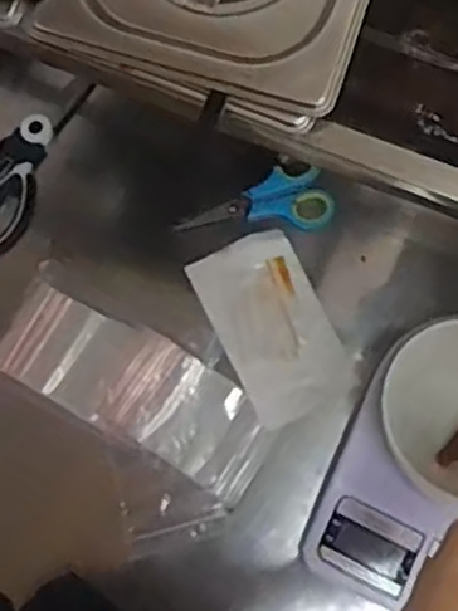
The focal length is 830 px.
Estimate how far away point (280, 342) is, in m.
0.595
